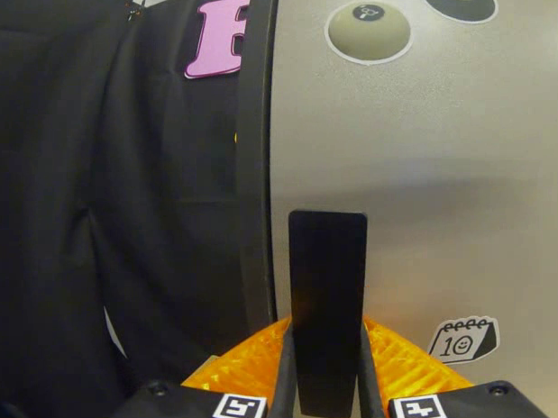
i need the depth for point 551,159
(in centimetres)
Approximately 9.4 cm.
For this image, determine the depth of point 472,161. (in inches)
Approximately 4.4 in.
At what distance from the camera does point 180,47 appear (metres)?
Roughly 0.727 m.
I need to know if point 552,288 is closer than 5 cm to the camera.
no
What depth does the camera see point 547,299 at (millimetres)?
Close to 102 mm.
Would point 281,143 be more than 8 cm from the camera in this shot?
yes
